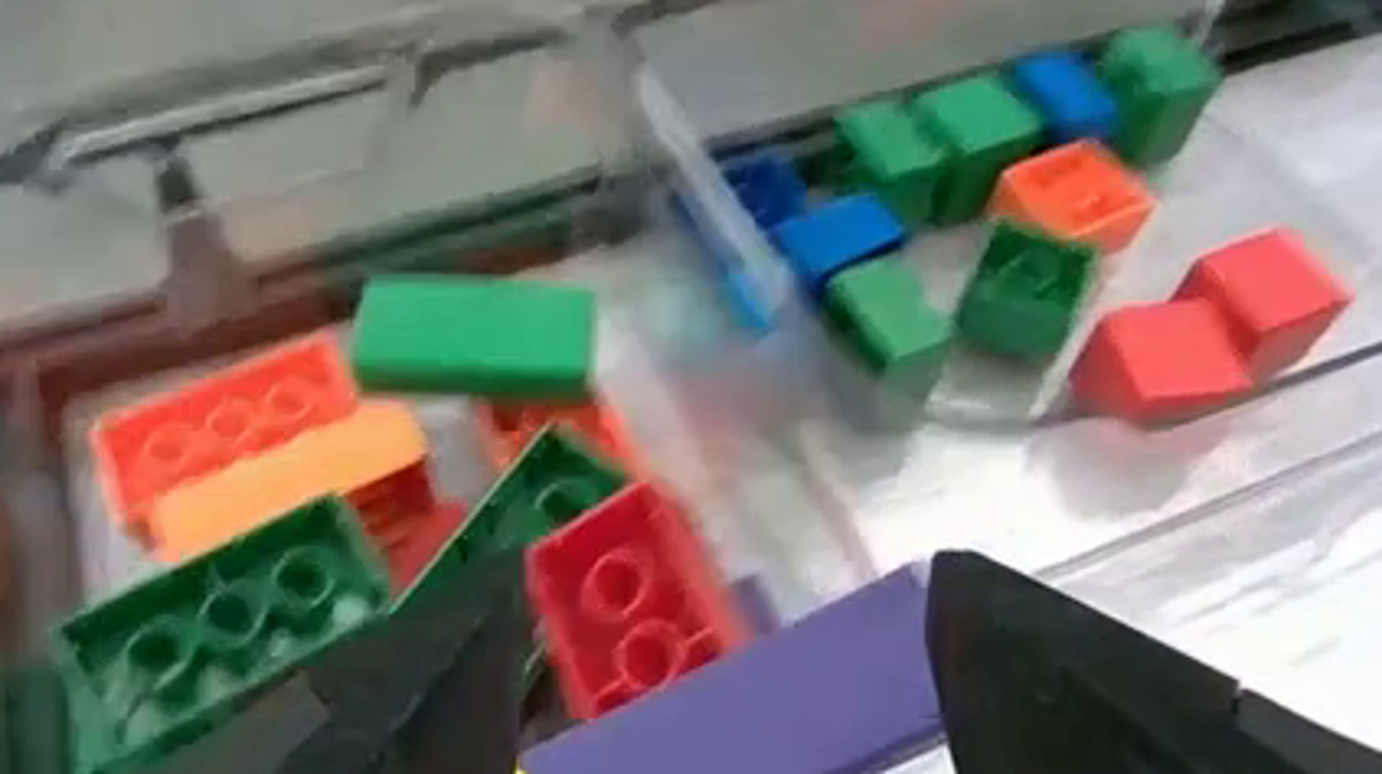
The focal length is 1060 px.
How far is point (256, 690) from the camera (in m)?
0.218
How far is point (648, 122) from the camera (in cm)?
22.1
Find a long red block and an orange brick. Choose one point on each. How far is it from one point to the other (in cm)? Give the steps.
Long red block: pixel (1275, 298), depth: about 28.4 cm
Orange brick: pixel (1073, 191), depth: about 32.1 cm
Difference in the image plane: about 5.4 cm
Depth difference = 32.1 - 28.4 = 3.7 cm
Straight-line distance = sqrt(difference in the image plane^2 + depth difference^2) = sqrt(5.4^2 + 3.7^2) = 6.5 cm
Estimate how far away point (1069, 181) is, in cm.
32.1
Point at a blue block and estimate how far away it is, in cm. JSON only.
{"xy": [1050, 76], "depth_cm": 33.9}
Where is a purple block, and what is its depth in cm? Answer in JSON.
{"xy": [798, 713], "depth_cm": 16.3}
